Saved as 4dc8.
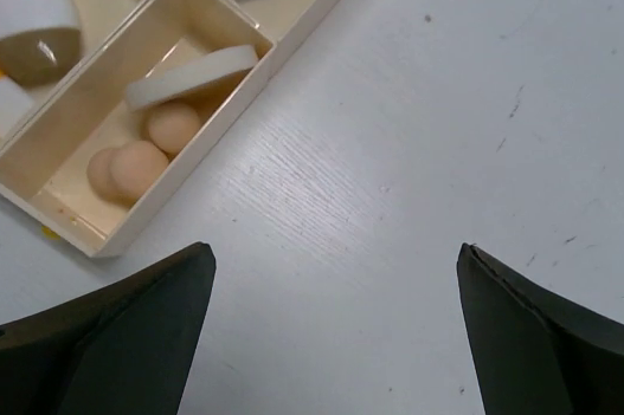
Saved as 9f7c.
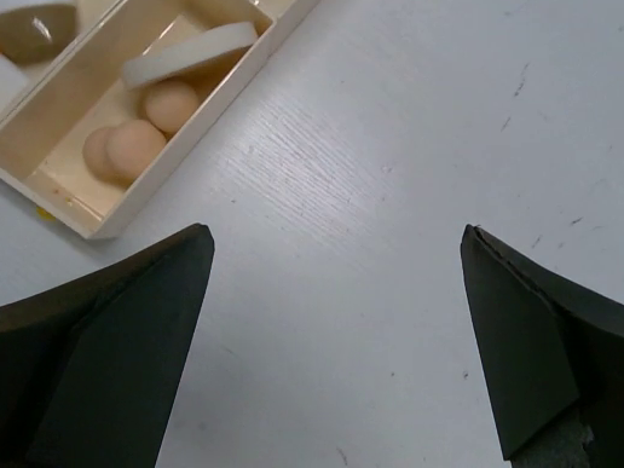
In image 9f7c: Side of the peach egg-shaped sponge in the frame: left.
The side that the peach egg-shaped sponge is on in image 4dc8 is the left.
